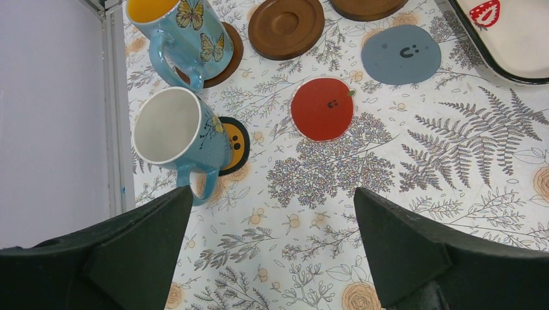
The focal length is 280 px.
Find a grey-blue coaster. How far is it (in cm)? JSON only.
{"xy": [401, 51], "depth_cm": 33.7}
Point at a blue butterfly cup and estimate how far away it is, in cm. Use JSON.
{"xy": [182, 27], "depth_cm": 30.5}
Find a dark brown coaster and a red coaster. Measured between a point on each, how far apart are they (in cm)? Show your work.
Dark brown coaster: at (287, 20), depth ≈ 39.3 cm
Red coaster: at (323, 106), depth ≈ 34.6 cm
Gap across the image ≈ 13.8 cm
Depth gap = 39.3 − 34.6 = 4.7 cm
Total distance = √(gap across the image² + depth gap²) = √(13.8² + 4.7²) = 14.6 cm
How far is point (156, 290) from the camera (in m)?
0.106
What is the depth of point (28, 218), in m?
0.340
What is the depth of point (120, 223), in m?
0.091
